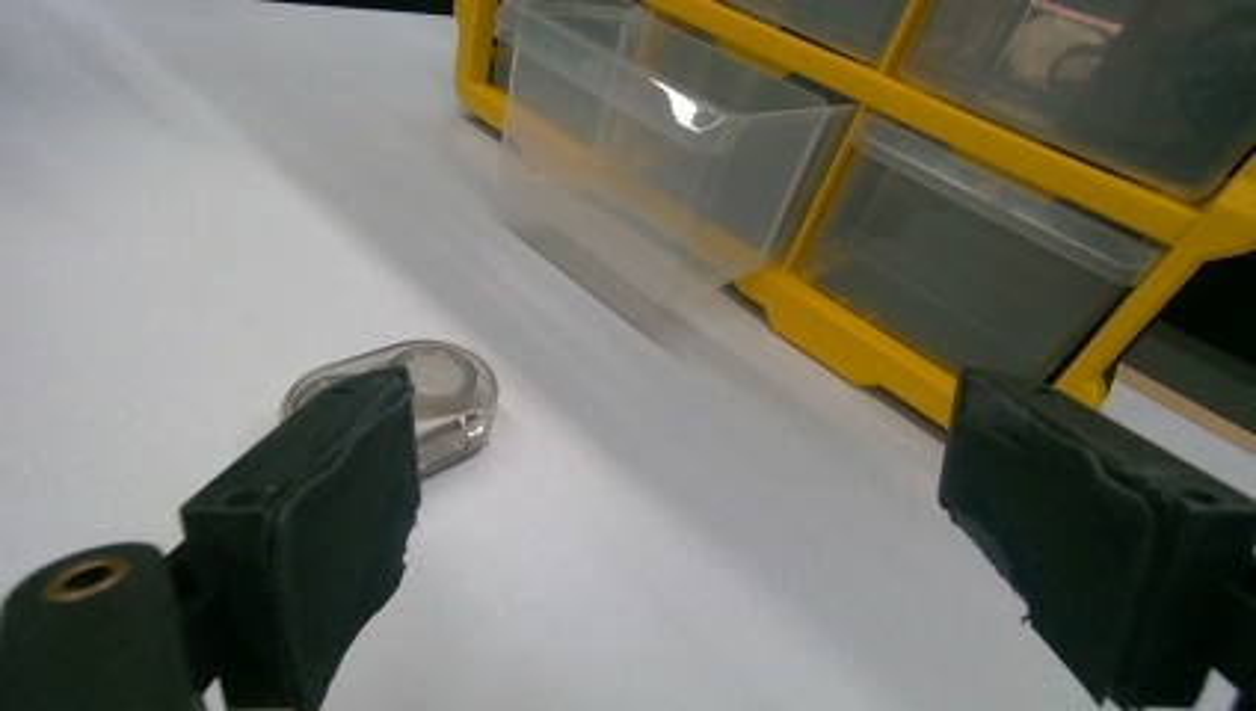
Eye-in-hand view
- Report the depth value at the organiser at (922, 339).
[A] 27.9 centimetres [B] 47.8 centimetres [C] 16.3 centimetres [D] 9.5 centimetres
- A
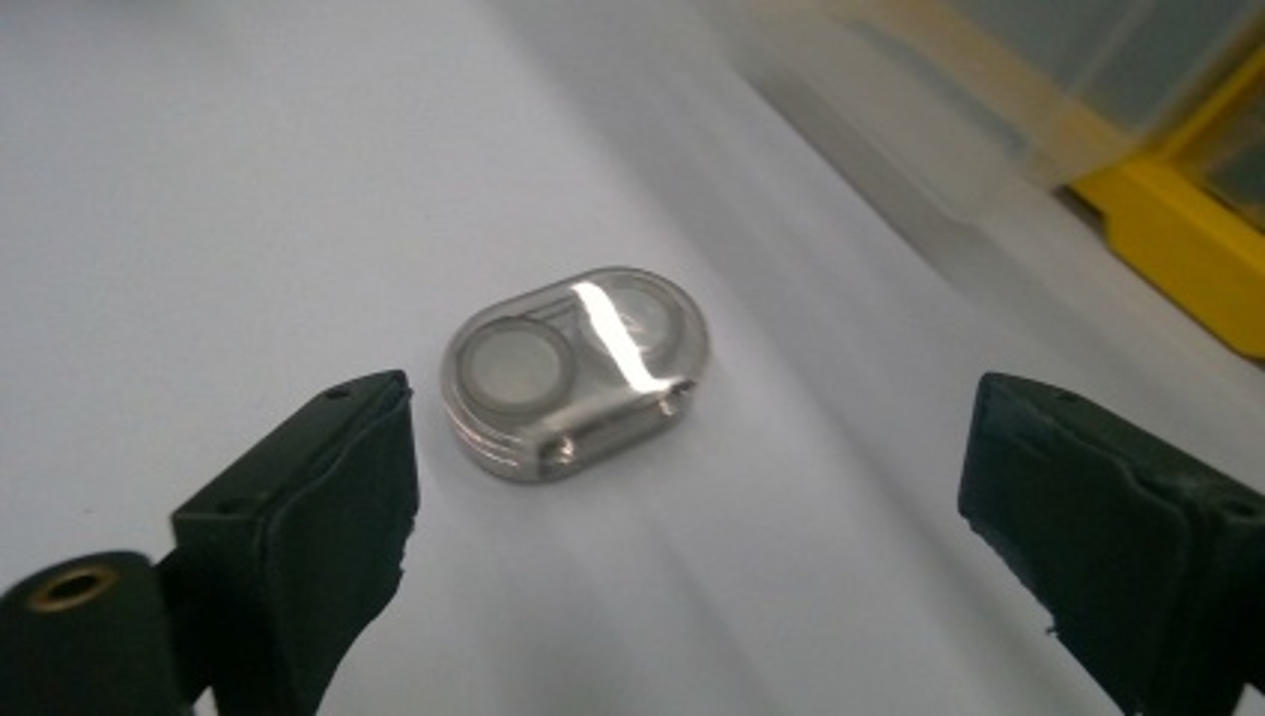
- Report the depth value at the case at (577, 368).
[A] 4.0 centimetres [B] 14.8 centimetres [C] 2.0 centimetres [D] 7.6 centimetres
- B
